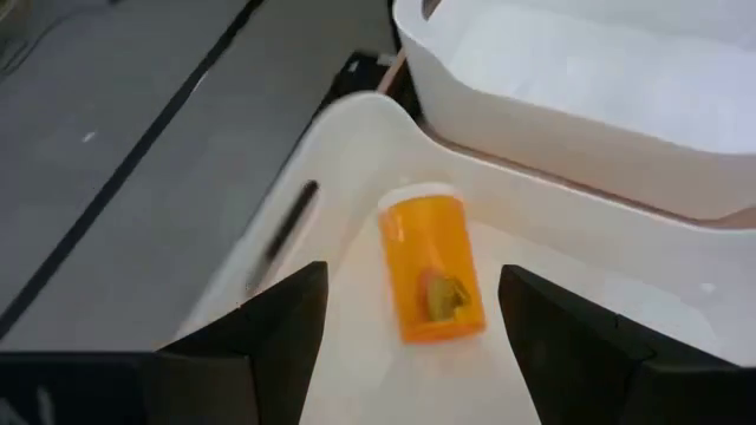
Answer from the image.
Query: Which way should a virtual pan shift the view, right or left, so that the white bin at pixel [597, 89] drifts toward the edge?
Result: left
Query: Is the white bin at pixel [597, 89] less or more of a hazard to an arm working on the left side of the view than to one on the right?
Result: less
